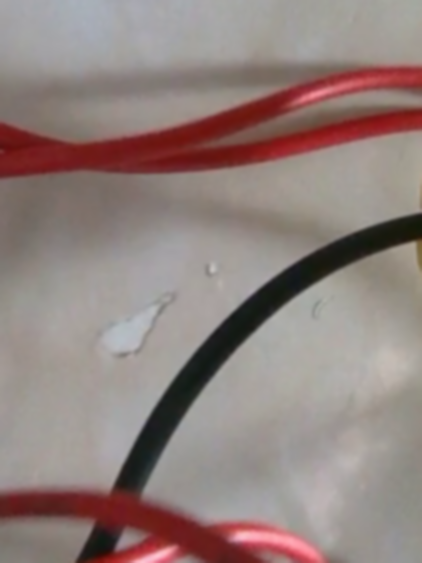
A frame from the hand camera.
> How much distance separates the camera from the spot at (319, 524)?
0.114 m
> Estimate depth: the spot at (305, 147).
0.103 m
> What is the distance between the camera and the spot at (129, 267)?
0.103 m
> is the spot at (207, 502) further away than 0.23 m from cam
no
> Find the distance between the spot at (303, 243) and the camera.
0.106 m
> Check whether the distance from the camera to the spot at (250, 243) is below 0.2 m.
yes
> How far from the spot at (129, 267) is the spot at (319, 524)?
0.050 m
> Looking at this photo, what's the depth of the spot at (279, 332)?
0.108 m
